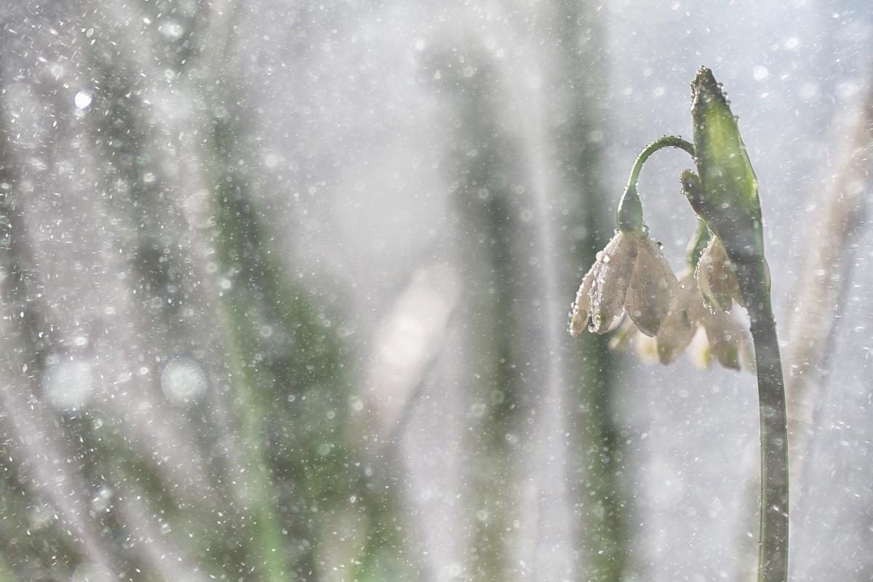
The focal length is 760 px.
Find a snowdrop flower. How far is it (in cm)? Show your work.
Pixel: (625, 286)
Endpoints: (577, 334), (659, 249)
Size in pixels = sqrt((659 - 577)^2 + (334 - 249)^2) = 118 px
True size ≈ 2.3 cm
Distance = focal length * true size / size in pixels = 760 * 2.3 / 118 = 14.8 cm
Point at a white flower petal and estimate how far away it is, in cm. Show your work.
Pixel: (612, 281)
Endpoints: (598, 332), (624, 233)
Size in pixels = sqrt((624 - 598)^2 + (332 - 233)^2) = 102 px
True size ≈ 2.0 cm
Distance = focal length * true size / size in pixels = 760 * 2.0 / 102 = 14.9 cm
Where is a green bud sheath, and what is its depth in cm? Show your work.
Pixel: (725, 177)
Endpoints: (701, 67), (750, 282)
Size in pixels = sqrt((750 - 701)^2 + (282 - 67)^2) = 221 px
True size ≈ 3.5 cm
Distance = focal length * true size / size in pixels = 760 * 3.5 / 221 = 12.0 cm
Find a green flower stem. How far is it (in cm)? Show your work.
Pixel: (630, 191)
Endpoints: (618, 227), (671, 135)
Size in pixels = sqrt((671 - 618)^2 + (227 - 135)^2) = 106 px
True size ≈ 2.0 cm
Distance = focal length * true size / size in pixels = 760 * 2.0 / 106 = 14.3 cm
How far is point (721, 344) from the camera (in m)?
0.155
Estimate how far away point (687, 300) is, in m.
0.153
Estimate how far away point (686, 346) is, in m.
0.157
